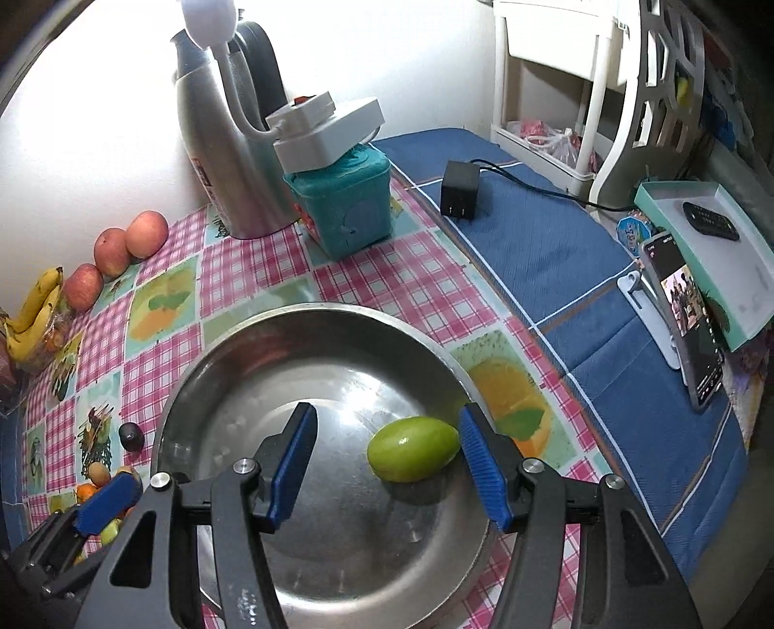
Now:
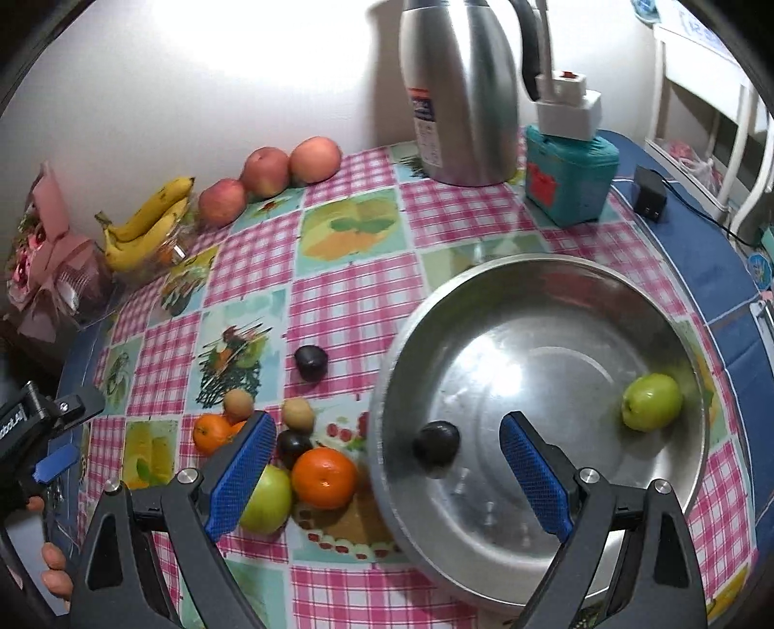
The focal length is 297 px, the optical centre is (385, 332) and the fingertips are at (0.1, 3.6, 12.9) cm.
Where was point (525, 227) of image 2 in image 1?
[298, 271]
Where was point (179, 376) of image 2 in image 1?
[69, 454]
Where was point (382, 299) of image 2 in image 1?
[174, 373]
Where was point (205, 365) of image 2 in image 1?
[82, 443]
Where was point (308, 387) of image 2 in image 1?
[135, 456]
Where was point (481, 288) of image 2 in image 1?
[233, 353]
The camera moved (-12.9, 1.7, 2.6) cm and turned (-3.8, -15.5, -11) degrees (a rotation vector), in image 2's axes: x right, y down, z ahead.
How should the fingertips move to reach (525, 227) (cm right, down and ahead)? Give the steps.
Match in image 1: (298, 271)
Lens distortion: too large to triangulate
Depth ≈ 25.2 cm
Right of the camera ≈ 13.5 cm
Down from the camera ≈ -10.2 cm
From the fingertips = (right, down, depth) − fingertips = (13.5, -10.2, 25.2) − (0.1, 3.6, 12.9) = (13.4, -13.8, 12.3) cm
Between the fingers? no
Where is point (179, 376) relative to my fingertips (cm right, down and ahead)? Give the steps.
Match in image 1: (69, 454)
Lens distortion: too large to triangulate
Depth ≈ 25.9 cm
Right of the camera ≈ -21.9 cm
Down from the camera ≈ 4.7 cm
From the fingertips = (right, down, depth) − fingertips = (-21.9, 4.7, 25.9) − (0.1, 3.6, 12.9) = (-22.0, 1.1, 13.0) cm
Between the fingers? no
